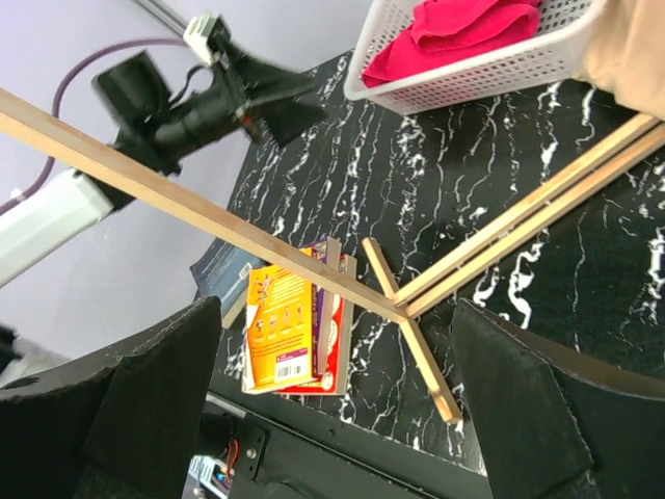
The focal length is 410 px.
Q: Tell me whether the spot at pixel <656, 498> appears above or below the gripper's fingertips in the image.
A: In the image, the spot at pixel <656, 498> is below the gripper's fingertips.
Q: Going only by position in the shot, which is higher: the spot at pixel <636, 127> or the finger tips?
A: In the shot, the spot at pixel <636, 127> appears higher than the finger tips.
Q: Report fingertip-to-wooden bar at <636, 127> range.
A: Measured from the fingertips, the wooden bar at <636, 127> is 0.387 m away.
